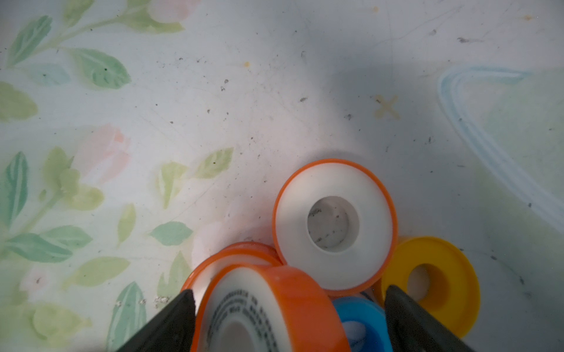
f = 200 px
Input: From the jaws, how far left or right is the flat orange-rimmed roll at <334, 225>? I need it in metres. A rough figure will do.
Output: 0.04 m right
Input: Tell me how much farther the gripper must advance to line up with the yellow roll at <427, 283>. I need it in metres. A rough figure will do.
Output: 0.03 m
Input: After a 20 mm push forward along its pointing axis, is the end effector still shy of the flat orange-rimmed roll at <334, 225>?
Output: yes
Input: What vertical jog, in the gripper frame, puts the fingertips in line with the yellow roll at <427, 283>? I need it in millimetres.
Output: 30 mm down
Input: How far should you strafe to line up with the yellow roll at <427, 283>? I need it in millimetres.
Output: 97 mm right
